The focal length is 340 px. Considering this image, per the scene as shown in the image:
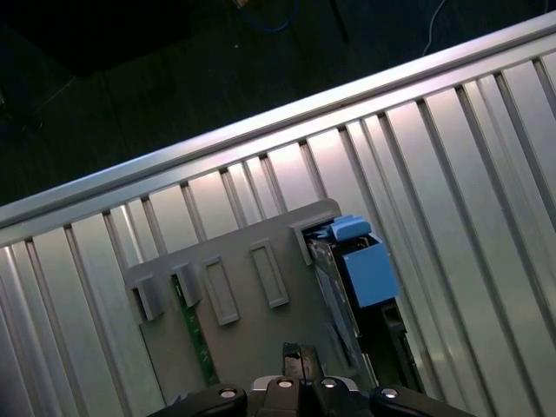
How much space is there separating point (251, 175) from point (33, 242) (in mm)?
220

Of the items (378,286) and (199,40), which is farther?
(199,40)

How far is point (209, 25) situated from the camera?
3.918 feet

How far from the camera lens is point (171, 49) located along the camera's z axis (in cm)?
119.4

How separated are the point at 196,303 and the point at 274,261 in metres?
0.080

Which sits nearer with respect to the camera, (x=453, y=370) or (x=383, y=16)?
(x=453, y=370)

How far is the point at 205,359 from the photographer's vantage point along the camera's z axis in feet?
0.978

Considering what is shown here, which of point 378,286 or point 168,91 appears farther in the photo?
point 168,91

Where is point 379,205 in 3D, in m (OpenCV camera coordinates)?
(0.095, -0.007, 0.323)

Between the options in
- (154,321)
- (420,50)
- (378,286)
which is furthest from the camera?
(420,50)

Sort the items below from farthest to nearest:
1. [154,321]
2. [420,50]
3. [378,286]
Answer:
[420,50], [154,321], [378,286]

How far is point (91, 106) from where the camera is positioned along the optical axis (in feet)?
3.918

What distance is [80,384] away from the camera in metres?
0.317

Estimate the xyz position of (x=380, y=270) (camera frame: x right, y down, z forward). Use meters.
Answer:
(0.048, 0.027, 0.162)

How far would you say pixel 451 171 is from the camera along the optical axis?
1.063 feet

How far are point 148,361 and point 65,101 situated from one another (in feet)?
3.964

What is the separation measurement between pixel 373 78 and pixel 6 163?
1.356m

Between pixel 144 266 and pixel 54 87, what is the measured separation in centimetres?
121.6

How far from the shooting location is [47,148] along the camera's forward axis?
1.192 meters

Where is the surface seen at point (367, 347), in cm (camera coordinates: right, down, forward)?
(4.3, 6.5, 16.5)

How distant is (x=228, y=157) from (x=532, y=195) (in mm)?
289

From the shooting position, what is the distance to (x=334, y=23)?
1.184 meters

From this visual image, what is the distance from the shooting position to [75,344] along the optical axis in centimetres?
31.8
